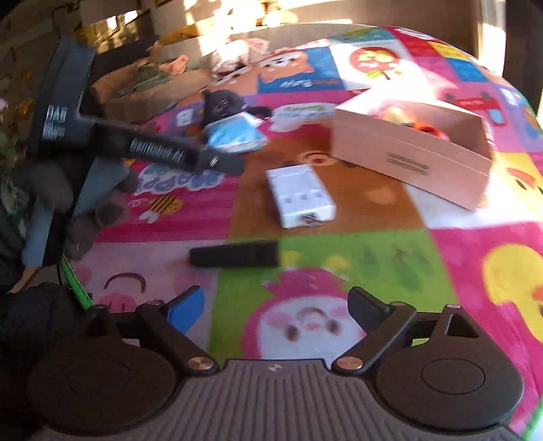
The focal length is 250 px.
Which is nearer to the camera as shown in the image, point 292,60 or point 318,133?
point 318,133

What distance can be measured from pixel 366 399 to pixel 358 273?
160mm

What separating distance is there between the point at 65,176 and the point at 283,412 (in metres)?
0.20

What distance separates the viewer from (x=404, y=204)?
0.800 ft

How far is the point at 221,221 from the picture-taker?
0.25 m

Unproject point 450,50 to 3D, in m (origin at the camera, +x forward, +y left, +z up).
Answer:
(0.431, -0.481, 0.491)

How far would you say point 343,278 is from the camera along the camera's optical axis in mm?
191

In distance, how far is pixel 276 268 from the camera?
20.5 cm

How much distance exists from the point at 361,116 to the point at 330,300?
0.20m

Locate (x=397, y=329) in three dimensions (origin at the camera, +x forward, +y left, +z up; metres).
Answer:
(0.073, -0.041, -0.034)

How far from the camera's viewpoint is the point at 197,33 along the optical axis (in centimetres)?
141.5

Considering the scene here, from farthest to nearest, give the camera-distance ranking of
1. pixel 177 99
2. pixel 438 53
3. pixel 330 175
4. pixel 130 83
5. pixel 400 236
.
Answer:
pixel 130 83
pixel 177 99
pixel 438 53
pixel 330 175
pixel 400 236

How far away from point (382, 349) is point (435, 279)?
0.504 feet

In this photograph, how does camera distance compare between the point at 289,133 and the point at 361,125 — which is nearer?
the point at 361,125

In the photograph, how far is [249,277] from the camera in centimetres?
20.0

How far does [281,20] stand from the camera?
1.10 m

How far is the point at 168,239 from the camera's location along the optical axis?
0.24 meters

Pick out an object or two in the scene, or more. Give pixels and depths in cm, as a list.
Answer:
- white charger [300, 195]: 24.2 cm
- black plush toy [222, 103]: 36.2 cm
- open pink cardboard box [411, 159]: 24.4 cm
- blue-and-white packet [234, 134]: 30.3 cm
